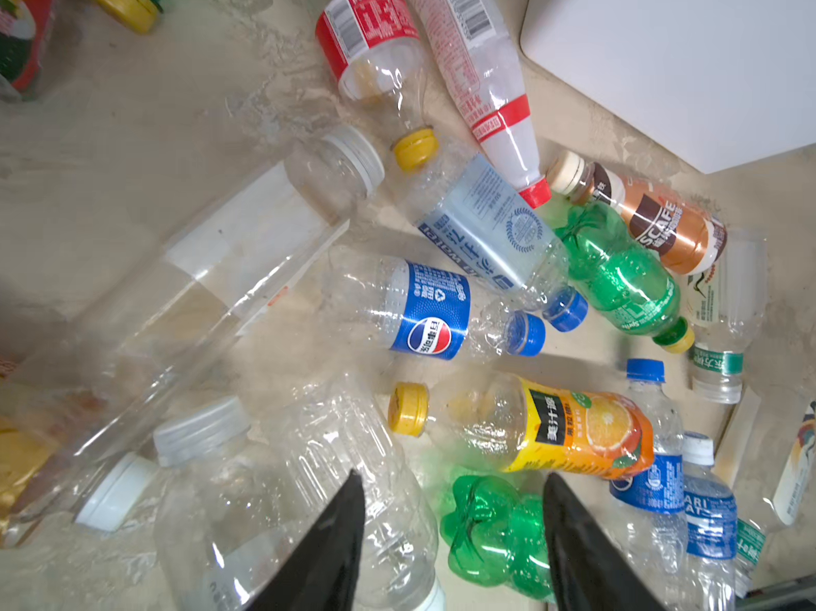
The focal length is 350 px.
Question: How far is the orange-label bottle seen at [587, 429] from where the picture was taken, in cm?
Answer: ~24 centimeters.

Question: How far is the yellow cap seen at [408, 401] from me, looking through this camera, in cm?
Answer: ~21 centimeters.

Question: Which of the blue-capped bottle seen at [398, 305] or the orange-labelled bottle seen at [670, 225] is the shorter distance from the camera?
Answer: The blue-capped bottle.

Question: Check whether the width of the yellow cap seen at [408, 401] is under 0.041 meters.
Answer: Yes.

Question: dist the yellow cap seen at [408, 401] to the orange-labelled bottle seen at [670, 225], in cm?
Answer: ~25 centimeters.

